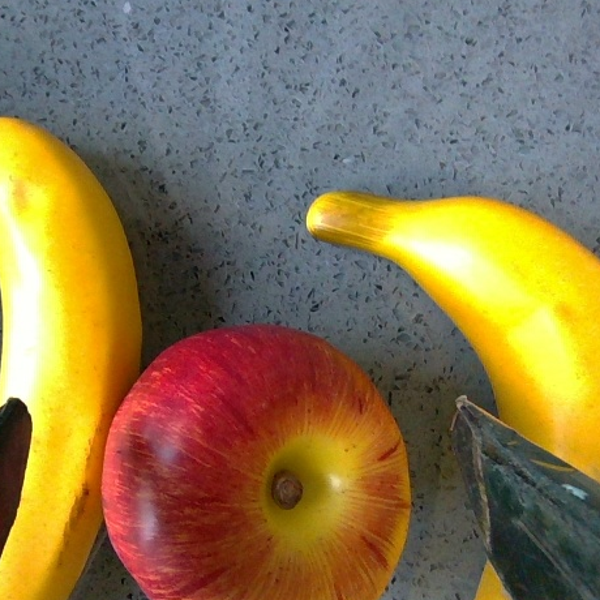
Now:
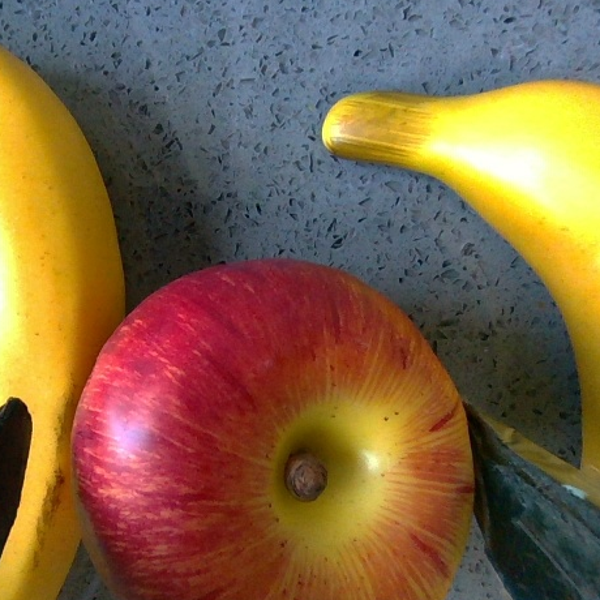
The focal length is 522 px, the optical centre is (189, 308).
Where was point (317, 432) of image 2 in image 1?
[296, 457]
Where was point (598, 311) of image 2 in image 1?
[510, 375]
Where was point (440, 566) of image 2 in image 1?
[381, 560]
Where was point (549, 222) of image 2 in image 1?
[476, 305]
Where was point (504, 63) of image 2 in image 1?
[449, 174]
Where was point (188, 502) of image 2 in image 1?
[204, 503]
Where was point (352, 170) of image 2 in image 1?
[329, 249]
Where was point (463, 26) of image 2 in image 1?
[419, 143]
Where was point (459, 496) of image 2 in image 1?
[398, 509]
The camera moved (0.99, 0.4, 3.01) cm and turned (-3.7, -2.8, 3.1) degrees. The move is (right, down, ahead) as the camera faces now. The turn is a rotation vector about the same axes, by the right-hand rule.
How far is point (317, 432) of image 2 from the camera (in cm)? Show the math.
In image 1: (296, 457)
Lens distortion: small
Corrected for the turn = (296, 457) rotated by (3.7, 2.8, -3.1) degrees = (328, 416)
Shift in y = 416 - 432 = -16 px
Pixels from centre = 416 - 308 = 108 px
Depth = (focal length * move down - pixels from centre * move ahead) / shift = (522 * 0.4 - 108 * 3.01) / (-16) = (208.8 - 325.08) / (-16) = -116.28 / (-16) = 7.3 cm
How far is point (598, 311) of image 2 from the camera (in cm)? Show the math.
In image 1: (510, 375)
Lens distortion: small
Corrected for the turn = (510, 375) rotated by (3.7, 2.8, -3.1) degrees = (547, 324)
Shift in x = 547 - 598 = -51 px
Pixels from centre = 547 - 189 = 358 px
Depth = (focal length * move right - pixels from centre * move ahead) / shift = (522 * 0.99 - 358 * 3.01) / (-51) = (516.78 - 1077.58) / (-51) = -560.8 / (-51) = 11.0 cm
